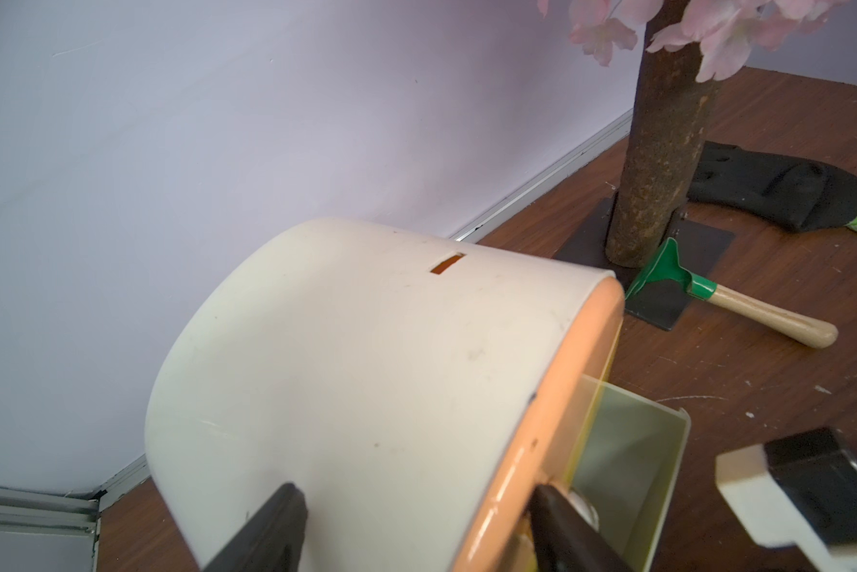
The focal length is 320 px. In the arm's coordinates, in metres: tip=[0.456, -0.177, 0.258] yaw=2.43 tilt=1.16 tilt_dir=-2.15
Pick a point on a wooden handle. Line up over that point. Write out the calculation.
Wooden handle: pixel (784, 319)
Going straight down, the gripper lands at: (413, 492)
Error right in the picture ≈ 0.276 m
Error up in the picture ≈ 0.150 m
Picture right, in the arm's axes = (cos(yaw), sin(yaw)) = (cos(2.43), sin(2.43)) = (-0.757, 0.653)
Picture up, in the arm's axes = (-sin(yaw), cos(yaw)) = (-0.653, -0.757)
Move = error right × picture right + error up × picture up = 0.276 × (-0.757, 0.653) + 0.150 × (-0.653, -0.757) = (-0.307, 0.067) m
New position = tip + move = (0.456, -0.177) + (-0.307, 0.067) = (0.149, -0.110) m
Distance to move = √((-0.307)² + 0.067²) = 0.314 m
Lined up already (within 0.02 m)? 0.314 ≥ 0.02, so no
